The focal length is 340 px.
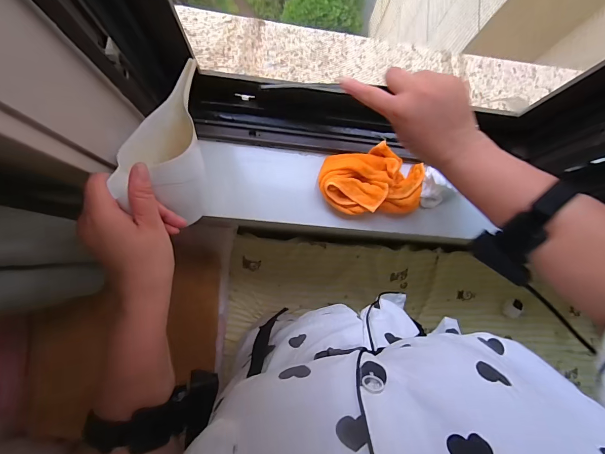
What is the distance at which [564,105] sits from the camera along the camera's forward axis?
1.496 feet

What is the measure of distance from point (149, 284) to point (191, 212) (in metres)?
0.13

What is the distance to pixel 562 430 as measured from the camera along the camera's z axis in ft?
0.66

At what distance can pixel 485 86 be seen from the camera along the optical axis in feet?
1.96

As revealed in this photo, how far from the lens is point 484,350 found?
277mm

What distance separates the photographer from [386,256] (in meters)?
0.90

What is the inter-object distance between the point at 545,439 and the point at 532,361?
0.344ft

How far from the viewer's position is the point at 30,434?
0.71m

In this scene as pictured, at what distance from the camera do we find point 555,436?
19.6 cm

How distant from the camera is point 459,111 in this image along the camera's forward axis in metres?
0.35

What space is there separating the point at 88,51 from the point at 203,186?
0.17 metres

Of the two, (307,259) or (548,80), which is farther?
(307,259)

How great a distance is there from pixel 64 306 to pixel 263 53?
0.63m

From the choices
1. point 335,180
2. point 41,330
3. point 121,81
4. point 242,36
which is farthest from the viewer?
point 41,330

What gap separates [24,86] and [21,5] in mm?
60

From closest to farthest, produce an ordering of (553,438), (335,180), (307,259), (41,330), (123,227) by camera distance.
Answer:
(553,438), (123,227), (335,180), (41,330), (307,259)

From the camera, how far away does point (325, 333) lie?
1.312ft

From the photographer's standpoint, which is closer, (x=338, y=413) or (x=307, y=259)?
(x=338, y=413)

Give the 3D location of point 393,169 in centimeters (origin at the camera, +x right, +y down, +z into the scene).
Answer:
(13.5, -8.5, 49.3)

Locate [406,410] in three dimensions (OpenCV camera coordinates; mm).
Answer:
(66, 115, 207)

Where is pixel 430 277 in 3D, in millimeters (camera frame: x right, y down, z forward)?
(349, 138, 902)

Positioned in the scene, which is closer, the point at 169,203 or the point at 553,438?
the point at 553,438

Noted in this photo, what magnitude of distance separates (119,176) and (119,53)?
0.390 ft
